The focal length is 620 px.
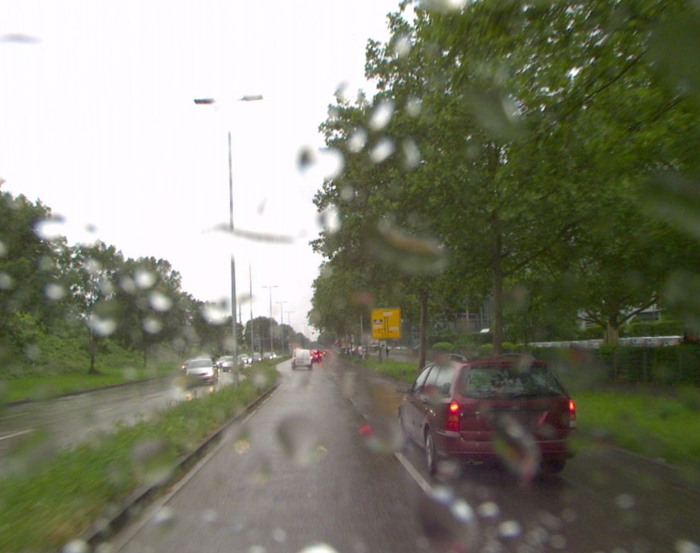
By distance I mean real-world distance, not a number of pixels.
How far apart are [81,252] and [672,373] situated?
4002cm

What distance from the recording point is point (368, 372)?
54.7 meters

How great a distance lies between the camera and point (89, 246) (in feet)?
148

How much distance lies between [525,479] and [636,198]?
48.3ft

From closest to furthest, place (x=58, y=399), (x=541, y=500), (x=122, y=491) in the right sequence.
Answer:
(x=122, y=491) → (x=541, y=500) → (x=58, y=399)

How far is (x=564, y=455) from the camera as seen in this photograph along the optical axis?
258 inches

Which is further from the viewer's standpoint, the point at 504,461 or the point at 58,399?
the point at 58,399

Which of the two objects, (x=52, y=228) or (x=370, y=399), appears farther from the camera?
(x=370, y=399)

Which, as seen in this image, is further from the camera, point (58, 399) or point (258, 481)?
point (58, 399)

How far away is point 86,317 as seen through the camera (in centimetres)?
4379

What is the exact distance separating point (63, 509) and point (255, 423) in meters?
8.62

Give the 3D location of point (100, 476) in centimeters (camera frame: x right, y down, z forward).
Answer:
(-234, 184, 543)

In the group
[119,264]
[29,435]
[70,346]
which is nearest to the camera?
[29,435]

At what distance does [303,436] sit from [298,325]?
1751 inches

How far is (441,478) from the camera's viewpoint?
7.14m

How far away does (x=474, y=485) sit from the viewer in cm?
640

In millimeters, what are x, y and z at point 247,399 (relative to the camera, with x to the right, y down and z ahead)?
(-2896, 3374, 16708)

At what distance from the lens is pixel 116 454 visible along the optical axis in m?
5.59

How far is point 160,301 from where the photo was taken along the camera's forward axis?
59.0 metres

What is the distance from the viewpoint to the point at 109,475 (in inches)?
215

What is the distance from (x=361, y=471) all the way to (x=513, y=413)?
7.15 feet

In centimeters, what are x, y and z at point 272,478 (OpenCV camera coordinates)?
(-96, 242, 720)

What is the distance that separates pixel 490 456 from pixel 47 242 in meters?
30.5
